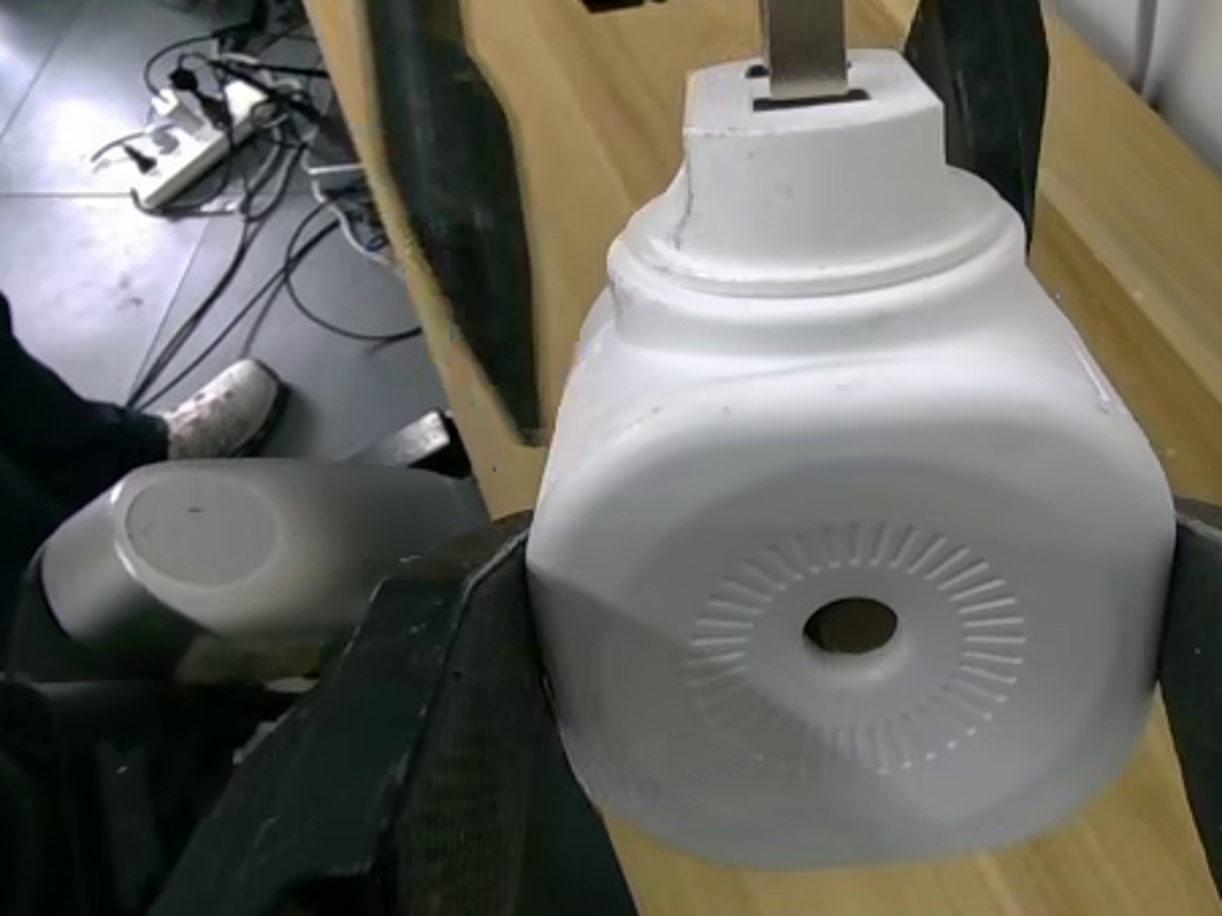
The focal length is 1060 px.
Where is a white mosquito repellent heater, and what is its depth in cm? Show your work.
Pixel: (849, 592)
Edge pixels: (822, 106), (874, 860)
Apparent size = √((874 − 822)² + (860 − 106)²) = 756 px
Physical size ≈ 7.0 cm
Depth = focal length × physical size ÷ apparent size = 1060 × 7.0 ÷ 756 = 9.8 cm
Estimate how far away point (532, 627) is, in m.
0.094
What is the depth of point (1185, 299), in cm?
37.1
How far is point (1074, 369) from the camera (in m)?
0.088
